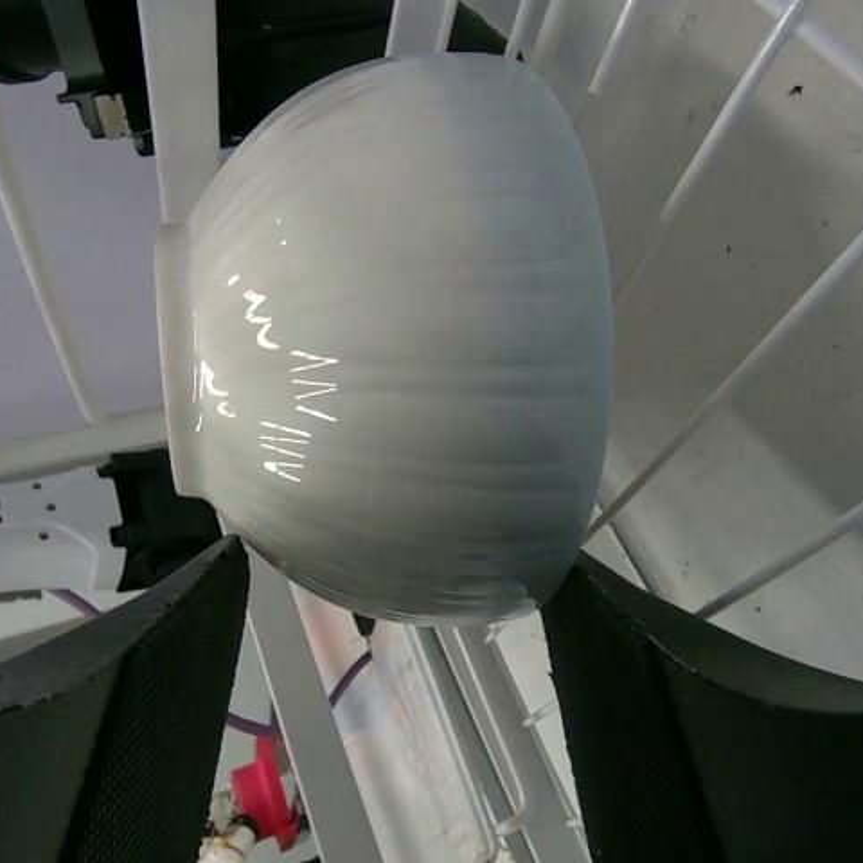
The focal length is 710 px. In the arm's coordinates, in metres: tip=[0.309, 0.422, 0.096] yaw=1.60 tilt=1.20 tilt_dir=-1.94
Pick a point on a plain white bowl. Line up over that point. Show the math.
Plain white bowl: pixel (387, 306)
Going straight down, the gripper lands at: (695, 453)
Offset right in the image ≈ 0.021 m (measured in the arm's xy plane; from this camera angle, the point appears left of the landing spot)
Offset up in the image ≈ 0.055 m
Image right, in the arm's axes = (cos(yaw), sin(yaw)) = (cos(1.60), sin(1.60)) = (-0.029, 1.000)
Image up, in the arm's axes = (-sin(yaw), cos(yaw)) = (-1.000, -0.029)
Move = offset right × image right + offset up × image up = 0.021 × (-0.029, 1.000) + 0.055 × (-1.000, -0.029) = (-0.056, 0.019) m
Goal = tip + move = (0.309, 0.422) + (-0.056, 0.019) = (0.253, 0.441) m
Distance to move = √((-0.056)² + 0.019²) = 0.059 m
Lined up to begin with (within 0.02 m)? 0.059 ≥ 0.02, so no
